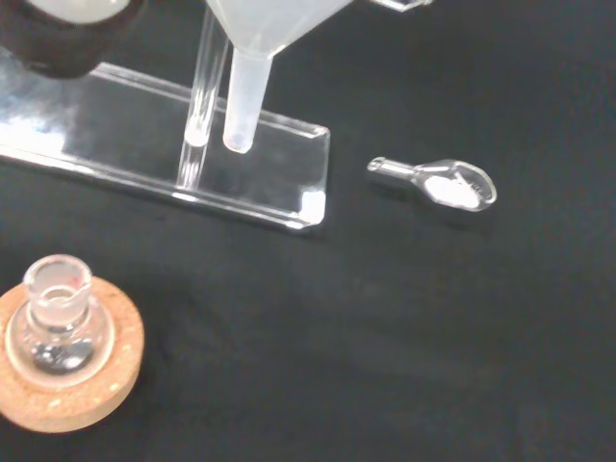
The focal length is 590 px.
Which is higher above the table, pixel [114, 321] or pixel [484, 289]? Pixel [114, 321]
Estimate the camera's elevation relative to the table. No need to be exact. 33cm
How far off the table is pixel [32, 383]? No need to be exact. 3cm
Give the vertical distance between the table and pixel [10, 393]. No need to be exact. 3cm
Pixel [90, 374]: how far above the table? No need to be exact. 3cm
